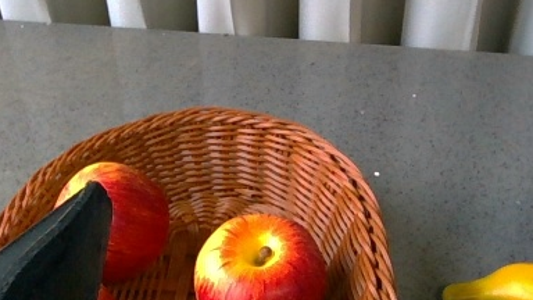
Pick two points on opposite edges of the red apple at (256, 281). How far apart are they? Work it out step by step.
Real size ≈ 7.1 cm
Endpoints: (195, 281), (326, 281)
Size in the image = 326 - 195 = 131 px
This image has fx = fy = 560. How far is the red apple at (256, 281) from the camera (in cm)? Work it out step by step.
Depth = focal length × real size / size in the image = 560 × 7.1 / 131 = 30.4 cm
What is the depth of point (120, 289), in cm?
35.7
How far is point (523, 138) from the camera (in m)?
0.523
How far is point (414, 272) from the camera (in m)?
0.391
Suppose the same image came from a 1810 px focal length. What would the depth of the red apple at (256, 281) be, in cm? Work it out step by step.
Depth = focal length × real size / size in the image = 1810 × 7.1 / 131 = 98.1 cm
